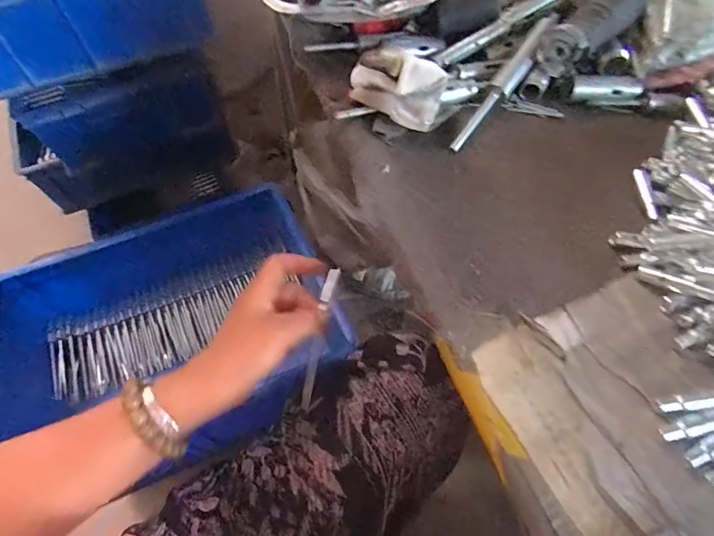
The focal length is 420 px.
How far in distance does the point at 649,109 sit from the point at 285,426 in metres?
0.476

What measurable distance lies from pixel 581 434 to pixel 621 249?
0.522 feet

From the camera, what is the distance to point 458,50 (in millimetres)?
438

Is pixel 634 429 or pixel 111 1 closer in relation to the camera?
pixel 634 429

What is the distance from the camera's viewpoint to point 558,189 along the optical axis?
1.268 ft

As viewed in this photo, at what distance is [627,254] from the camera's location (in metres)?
0.355

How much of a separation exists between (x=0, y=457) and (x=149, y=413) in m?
0.101

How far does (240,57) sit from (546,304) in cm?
109.6

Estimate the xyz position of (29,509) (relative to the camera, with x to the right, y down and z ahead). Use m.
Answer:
(-0.208, 0.154, 0.255)

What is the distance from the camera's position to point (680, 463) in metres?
0.277

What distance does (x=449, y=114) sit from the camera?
407mm

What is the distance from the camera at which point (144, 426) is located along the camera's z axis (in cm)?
29.1

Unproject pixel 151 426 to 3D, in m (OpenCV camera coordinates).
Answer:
(-0.148, 0.114, 0.294)

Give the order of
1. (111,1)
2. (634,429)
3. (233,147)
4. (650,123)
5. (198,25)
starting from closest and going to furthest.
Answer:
1. (634,429)
2. (650,123)
3. (111,1)
4. (198,25)
5. (233,147)

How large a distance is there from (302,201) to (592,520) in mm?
730

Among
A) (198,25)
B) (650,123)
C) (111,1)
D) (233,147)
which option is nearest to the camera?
(650,123)

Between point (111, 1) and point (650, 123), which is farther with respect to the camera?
point (111, 1)

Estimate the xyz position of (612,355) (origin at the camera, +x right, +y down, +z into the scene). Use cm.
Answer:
(18.4, 6.3, 31.5)

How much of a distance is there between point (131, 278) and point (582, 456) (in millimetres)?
586

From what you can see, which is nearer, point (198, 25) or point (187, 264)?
point (187, 264)

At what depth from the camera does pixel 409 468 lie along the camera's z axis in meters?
0.380

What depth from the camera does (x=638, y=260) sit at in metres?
0.351

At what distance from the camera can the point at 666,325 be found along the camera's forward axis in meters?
0.329
